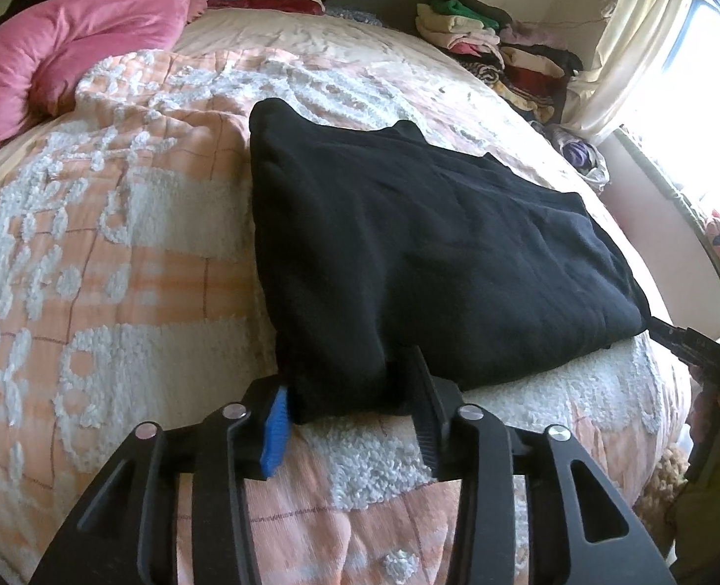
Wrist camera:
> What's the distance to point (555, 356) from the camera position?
167 mm
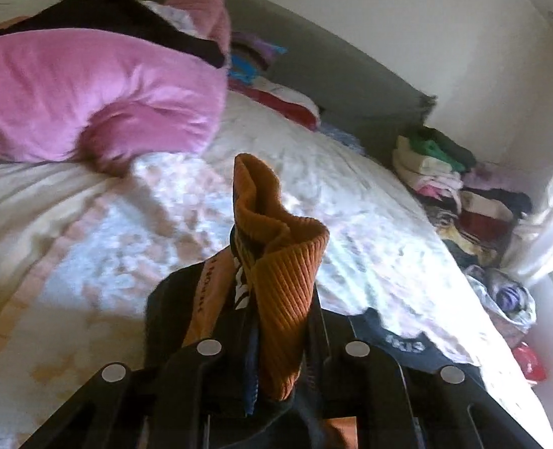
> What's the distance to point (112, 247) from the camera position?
311 mm
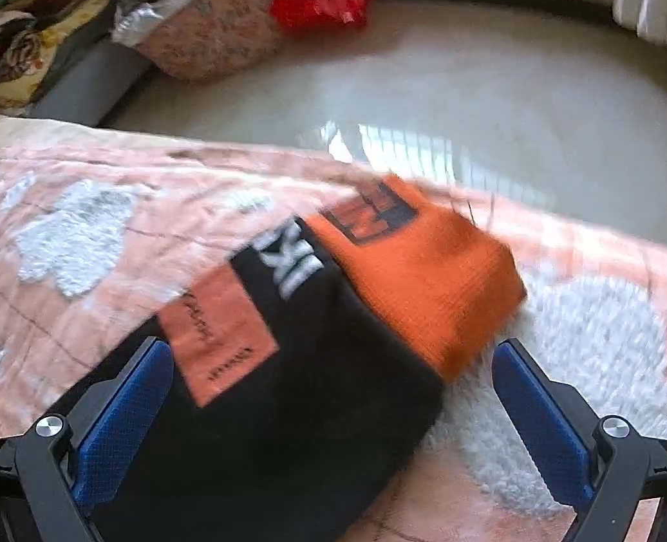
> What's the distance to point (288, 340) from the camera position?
132 mm
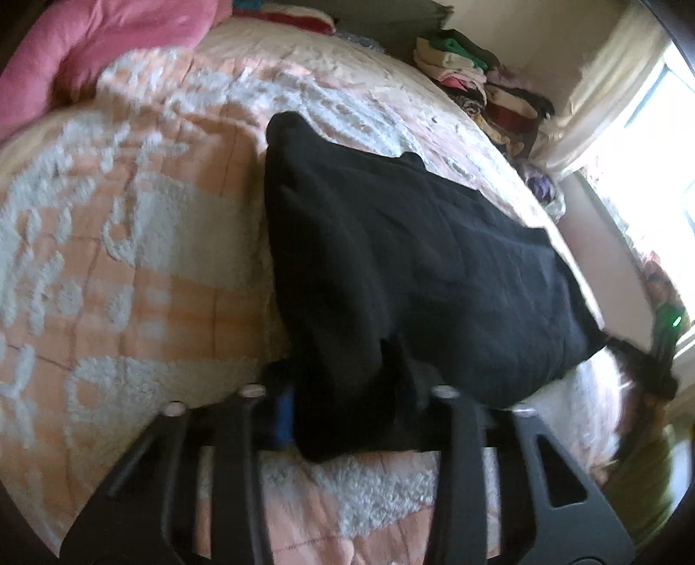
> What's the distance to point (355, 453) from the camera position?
109 mm
